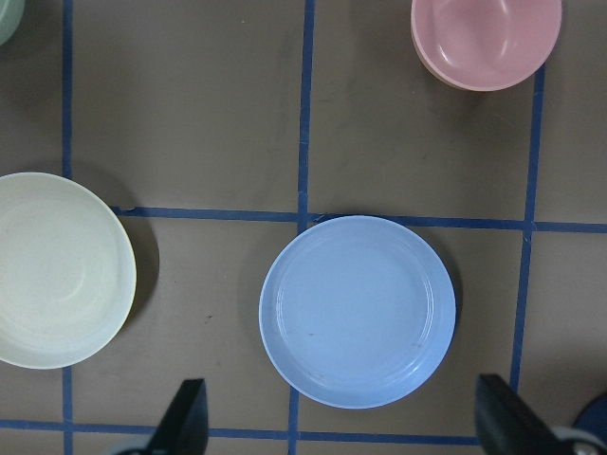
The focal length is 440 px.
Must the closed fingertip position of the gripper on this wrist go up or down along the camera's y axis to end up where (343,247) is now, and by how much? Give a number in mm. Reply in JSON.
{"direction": "up", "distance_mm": 36}

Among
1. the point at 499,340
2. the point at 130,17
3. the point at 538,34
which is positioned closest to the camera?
the point at 538,34

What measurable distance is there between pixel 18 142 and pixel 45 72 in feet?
0.254

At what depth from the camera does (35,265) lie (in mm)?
458

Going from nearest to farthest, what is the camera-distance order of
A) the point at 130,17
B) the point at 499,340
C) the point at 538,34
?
the point at 538,34 → the point at 130,17 → the point at 499,340

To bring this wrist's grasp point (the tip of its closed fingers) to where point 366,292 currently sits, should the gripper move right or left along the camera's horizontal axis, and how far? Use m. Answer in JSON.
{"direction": "right", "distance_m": 0.053}

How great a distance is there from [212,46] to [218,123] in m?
0.077

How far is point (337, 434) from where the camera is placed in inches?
18.97

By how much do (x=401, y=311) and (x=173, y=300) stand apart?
0.242 meters

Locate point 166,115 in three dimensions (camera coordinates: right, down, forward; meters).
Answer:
(-0.142, -0.115, 0.451)

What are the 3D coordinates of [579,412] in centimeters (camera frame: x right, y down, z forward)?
(30.1, 20.3, 48.0)

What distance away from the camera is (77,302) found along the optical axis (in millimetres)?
461

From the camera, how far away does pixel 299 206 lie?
46.1 cm

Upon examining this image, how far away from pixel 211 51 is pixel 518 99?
12.49 inches

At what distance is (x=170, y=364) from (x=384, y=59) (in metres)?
0.390

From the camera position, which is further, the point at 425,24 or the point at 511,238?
the point at 511,238

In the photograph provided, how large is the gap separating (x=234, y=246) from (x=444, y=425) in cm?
29.9

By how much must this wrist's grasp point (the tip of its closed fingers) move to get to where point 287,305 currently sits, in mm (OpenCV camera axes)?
(-30, 25, 303)

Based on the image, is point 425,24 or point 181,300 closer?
point 425,24

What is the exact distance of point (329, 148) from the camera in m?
0.455

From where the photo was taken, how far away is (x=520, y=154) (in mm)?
456

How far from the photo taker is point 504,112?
0.453 m

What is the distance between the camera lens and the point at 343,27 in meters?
0.445

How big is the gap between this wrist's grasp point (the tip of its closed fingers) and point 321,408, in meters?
0.348

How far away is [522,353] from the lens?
474 mm

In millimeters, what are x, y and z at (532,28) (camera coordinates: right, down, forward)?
(216, -189, 418)

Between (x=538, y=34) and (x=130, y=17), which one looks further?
(x=130, y=17)
